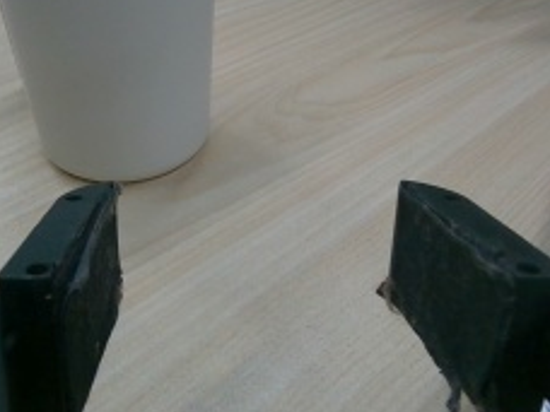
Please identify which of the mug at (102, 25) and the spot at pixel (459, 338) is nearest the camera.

The spot at pixel (459, 338)

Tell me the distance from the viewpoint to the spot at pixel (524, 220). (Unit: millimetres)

194 millimetres

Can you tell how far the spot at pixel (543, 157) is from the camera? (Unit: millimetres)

223 millimetres

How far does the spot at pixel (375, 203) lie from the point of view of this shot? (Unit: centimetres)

19.3 centimetres

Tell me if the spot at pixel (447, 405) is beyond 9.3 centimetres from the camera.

Yes

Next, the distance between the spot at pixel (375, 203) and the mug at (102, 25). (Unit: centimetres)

11.1 centimetres

